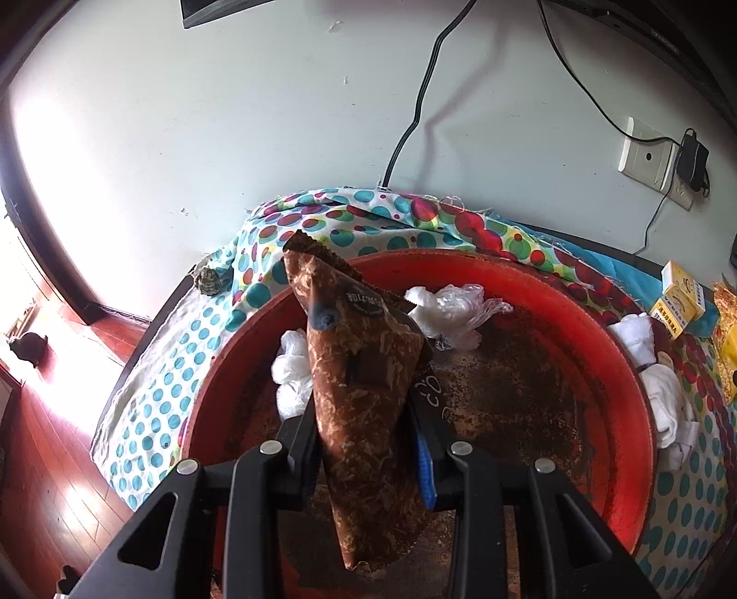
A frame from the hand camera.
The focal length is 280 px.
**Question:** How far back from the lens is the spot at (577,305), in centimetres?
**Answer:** 18.4 centimetres

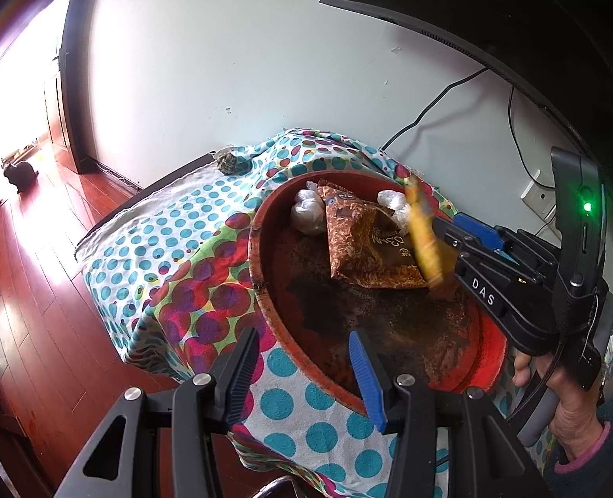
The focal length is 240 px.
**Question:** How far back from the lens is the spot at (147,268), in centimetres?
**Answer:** 35.1 centimetres

